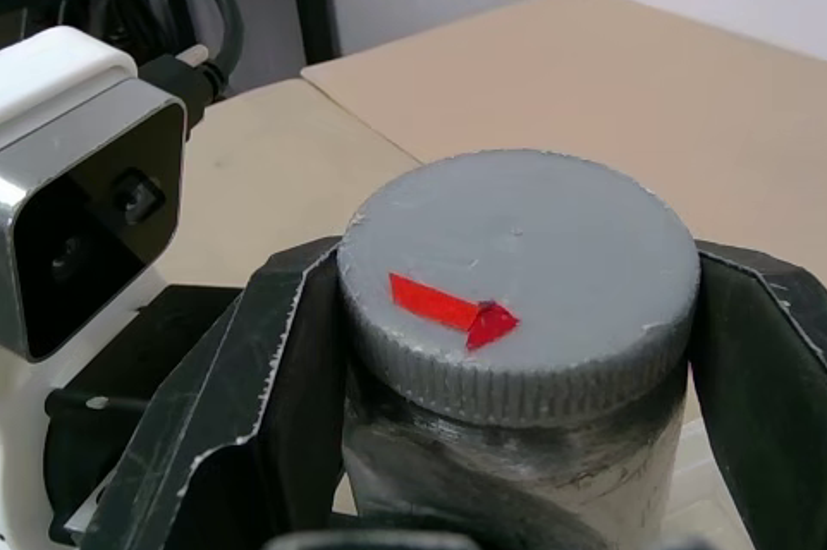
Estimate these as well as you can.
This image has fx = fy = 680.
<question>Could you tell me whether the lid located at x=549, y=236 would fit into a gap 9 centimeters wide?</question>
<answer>Yes.</answer>
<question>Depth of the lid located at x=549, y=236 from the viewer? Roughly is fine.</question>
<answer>Estimated at 9 centimeters.</answer>
